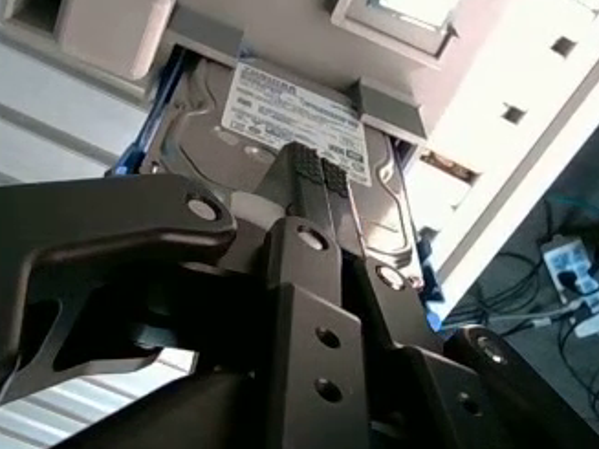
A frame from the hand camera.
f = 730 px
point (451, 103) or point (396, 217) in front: point (396, 217)
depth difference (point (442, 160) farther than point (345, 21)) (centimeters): 5.7
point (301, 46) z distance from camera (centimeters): 35.2
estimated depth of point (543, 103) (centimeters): 37.5
